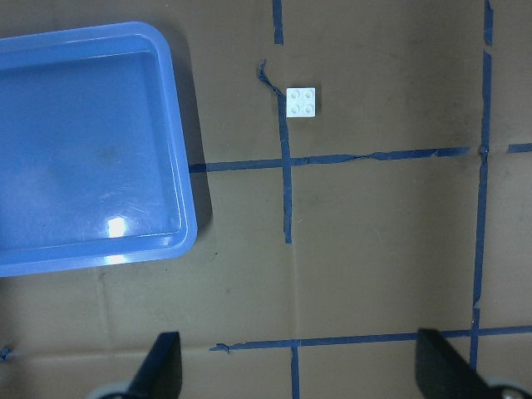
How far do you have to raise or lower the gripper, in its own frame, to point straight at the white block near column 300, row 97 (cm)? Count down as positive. -14.0
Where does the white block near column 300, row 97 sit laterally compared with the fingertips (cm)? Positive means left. -2.4
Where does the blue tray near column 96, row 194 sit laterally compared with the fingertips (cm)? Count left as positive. 22.2
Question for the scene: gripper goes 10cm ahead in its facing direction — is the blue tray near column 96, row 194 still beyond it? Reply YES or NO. YES.
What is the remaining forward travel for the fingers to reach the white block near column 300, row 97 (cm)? 28.8
